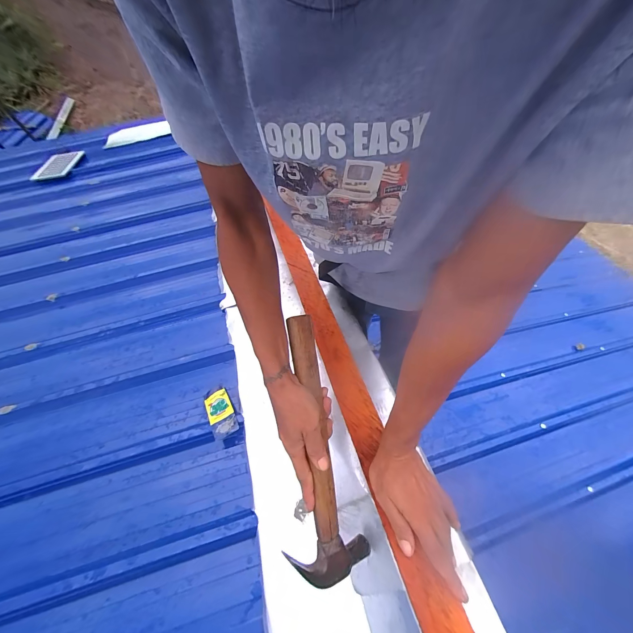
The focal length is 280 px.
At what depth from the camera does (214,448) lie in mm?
758

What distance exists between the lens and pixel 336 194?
0.782 feet

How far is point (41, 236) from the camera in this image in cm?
135.2

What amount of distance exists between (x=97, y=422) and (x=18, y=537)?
27.0 cm

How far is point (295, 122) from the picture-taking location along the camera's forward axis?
19.1 centimetres

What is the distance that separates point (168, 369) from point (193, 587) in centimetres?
56.8

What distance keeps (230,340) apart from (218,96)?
0.824 m

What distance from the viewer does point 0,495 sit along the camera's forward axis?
695 mm

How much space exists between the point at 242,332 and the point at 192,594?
0.654m

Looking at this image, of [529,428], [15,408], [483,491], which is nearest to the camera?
[15,408]

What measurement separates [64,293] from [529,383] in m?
2.226

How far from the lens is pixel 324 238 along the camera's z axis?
322 mm

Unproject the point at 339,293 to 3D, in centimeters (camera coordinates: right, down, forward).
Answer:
(5.5, -5.6, 65.8)

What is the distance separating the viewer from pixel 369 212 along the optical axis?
0.856 feet

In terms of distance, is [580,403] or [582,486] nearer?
[582,486]

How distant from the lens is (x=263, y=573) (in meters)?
0.582

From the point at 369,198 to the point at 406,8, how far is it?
0.118m

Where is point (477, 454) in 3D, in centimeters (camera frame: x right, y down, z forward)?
(66.9, 57.3, 114.8)

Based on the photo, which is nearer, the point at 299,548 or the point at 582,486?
the point at 299,548

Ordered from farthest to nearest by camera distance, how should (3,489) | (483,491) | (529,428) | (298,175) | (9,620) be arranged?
(529,428) → (483,491) → (3,489) → (9,620) → (298,175)

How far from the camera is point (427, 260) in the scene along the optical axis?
1.045 feet

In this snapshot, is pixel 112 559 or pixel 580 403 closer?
pixel 112 559

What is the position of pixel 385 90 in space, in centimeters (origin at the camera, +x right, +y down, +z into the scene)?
(4.1, -13.5, 16.5)
